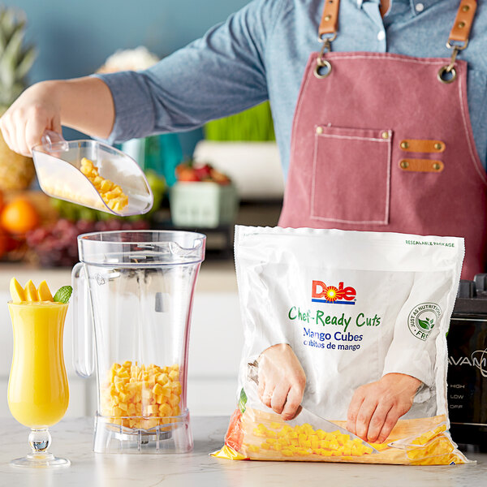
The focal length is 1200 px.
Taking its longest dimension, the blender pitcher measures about 24 centimeters.
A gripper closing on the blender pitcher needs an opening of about 12 centimeters.
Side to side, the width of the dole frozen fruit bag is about 24 centimeters.
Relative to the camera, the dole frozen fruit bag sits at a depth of 126 centimeters.
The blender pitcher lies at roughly 130 centimeters from the camera.
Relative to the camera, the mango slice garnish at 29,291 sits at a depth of 127 centimeters.
